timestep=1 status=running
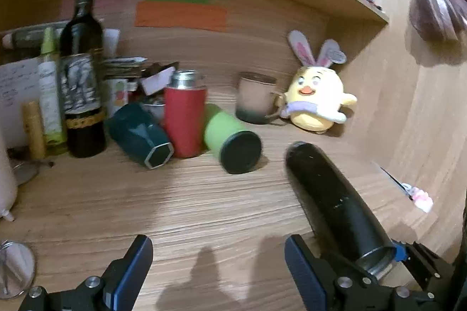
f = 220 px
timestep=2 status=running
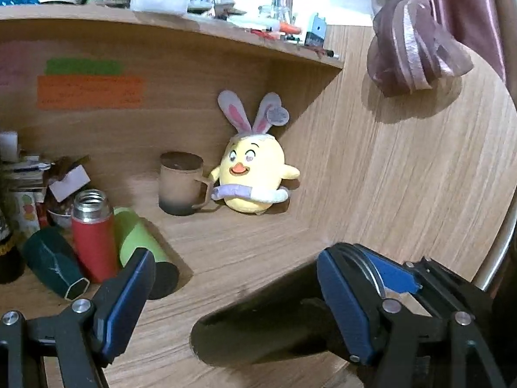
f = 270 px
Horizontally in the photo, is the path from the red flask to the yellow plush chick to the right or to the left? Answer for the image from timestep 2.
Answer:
Right
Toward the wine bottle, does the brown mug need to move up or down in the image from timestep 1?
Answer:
Up
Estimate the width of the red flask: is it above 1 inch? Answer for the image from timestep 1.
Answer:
Yep
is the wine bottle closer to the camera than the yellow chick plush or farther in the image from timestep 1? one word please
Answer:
Closer
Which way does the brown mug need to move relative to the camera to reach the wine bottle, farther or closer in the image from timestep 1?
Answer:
Closer
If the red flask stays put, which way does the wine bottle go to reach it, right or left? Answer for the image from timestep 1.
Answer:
Right
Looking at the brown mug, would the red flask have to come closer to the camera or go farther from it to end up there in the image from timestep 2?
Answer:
Farther
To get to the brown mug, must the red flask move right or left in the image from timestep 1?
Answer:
Right
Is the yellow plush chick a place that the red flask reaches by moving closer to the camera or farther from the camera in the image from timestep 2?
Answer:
Farther
